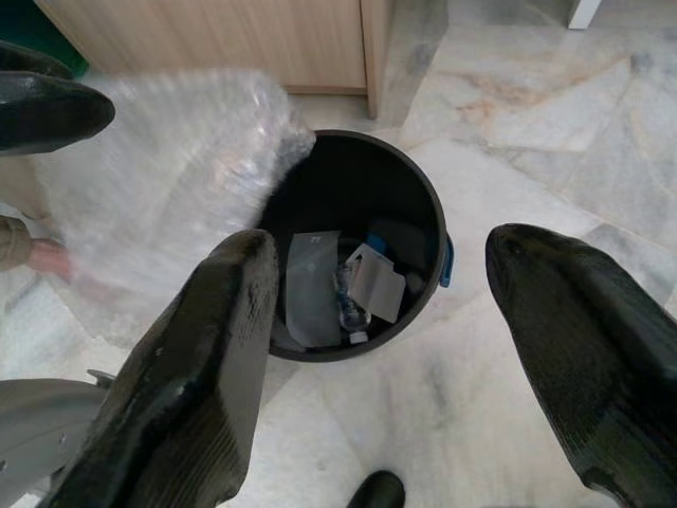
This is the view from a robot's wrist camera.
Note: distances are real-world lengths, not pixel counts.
1. How far would I have to move to get from pixel 604,135 to pixel 469,463 in a straight line? Reply in plain English.
roughly 24.9 in
2. Let me know whether pixel 469,463 is farther from the camera than 17 in. Write 1 for yes and 0 for no.
1
3. Give the depth of pixel 294,379 relative to the camera. Reply in plain English.
Roughly 28.1 in.
4. Estimate the distance between the camera and pixel 49,234. Reply in plain English.
I'd say 31.3 in.
5. Range to pixel 604,135? Reply in plain English.
It's roughly 31.4 in from the lens.
6. Does pixel 522,475 sit beyond the 10 in mark from the camera? Write 1 for yes and 0 for no.
1
7. 10 in: is pixel 404,120 farther than that from the camera? Write 1 for yes and 0 for no.
1
8. Depth to pixel 512,181, please. Reply in plain English.
Roughly 31.1 in from the viewpoint.
